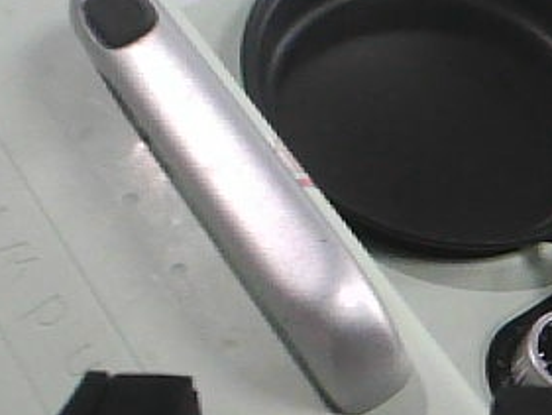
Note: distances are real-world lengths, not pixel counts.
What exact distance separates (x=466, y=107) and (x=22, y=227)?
196 mm

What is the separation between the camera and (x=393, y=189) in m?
0.368

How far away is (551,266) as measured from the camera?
352mm

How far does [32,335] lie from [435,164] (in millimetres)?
177

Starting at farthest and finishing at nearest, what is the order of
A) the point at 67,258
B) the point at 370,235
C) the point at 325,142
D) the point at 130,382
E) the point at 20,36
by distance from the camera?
the point at 325,142, the point at 370,235, the point at 20,36, the point at 67,258, the point at 130,382

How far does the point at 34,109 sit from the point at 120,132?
2.8 cm

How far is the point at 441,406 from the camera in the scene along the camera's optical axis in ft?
0.793

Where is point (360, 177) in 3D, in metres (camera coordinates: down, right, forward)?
(-0.011, 0.033, 0.371)

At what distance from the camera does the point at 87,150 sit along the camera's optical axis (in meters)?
0.286

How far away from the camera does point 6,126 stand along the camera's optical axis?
29.3cm

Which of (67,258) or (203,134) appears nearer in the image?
(203,134)

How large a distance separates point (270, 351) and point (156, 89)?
0.074 m

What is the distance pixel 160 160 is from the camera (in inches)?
11.09

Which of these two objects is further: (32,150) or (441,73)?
(441,73)

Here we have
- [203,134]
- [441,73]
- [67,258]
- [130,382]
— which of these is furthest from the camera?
[441,73]

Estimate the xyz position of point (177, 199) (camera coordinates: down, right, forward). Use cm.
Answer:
(-0.2, -2.8, 27.6)

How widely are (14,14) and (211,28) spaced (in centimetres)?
11.0

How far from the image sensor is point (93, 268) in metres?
0.271

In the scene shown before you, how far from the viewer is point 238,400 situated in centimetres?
25.0

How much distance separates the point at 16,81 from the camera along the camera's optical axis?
29.9 cm

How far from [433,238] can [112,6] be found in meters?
0.139

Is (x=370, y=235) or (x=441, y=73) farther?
(x=441, y=73)

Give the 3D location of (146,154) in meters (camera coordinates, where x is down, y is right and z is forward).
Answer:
(-0.015, -0.037, 0.283)
